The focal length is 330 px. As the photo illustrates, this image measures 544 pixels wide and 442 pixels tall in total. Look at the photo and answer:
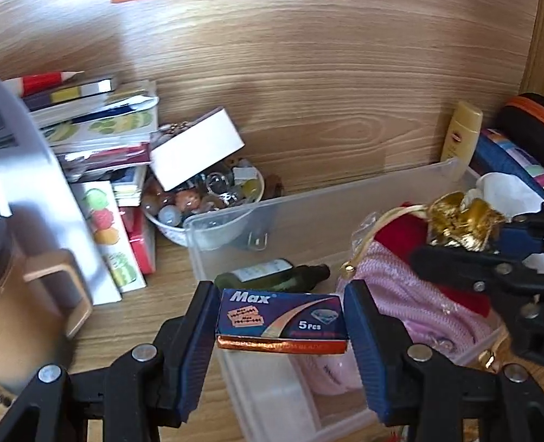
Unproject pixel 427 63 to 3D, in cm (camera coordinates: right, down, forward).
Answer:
(17.7, -17.9, 32.0)

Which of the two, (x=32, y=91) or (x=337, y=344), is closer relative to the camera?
(x=337, y=344)

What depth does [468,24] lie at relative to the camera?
294 millimetres

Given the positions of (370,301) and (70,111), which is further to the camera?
(70,111)

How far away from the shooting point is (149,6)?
22.0 centimetres

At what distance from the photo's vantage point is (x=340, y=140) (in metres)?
0.358

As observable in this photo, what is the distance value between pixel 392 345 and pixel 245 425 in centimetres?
8.0

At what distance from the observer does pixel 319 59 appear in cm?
29.3

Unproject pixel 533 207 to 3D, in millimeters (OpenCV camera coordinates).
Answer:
(190, -7, 187)

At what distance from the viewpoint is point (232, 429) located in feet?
0.592

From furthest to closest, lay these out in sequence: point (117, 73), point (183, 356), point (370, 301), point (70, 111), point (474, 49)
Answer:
1. point (474, 49)
2. point (117, 73)
3. point (70, 111)
4. point (370, 301)
5. point (183, 356)

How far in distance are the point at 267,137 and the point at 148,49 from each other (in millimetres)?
147

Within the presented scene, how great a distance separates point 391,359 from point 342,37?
0.299 meters

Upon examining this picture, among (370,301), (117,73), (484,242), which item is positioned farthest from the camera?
(117,73)

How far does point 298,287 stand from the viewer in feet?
0.760

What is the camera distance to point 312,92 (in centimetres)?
31.3

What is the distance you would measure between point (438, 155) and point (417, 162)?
3.7cm

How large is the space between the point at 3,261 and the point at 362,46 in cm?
34.6

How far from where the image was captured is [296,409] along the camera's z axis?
5.43 inches

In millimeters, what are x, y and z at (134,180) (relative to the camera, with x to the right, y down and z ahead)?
(-94, -26, 212)

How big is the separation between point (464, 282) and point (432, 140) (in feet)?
1.081

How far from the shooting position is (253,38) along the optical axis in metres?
0.264

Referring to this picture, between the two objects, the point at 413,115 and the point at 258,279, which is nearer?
the point at 258,279
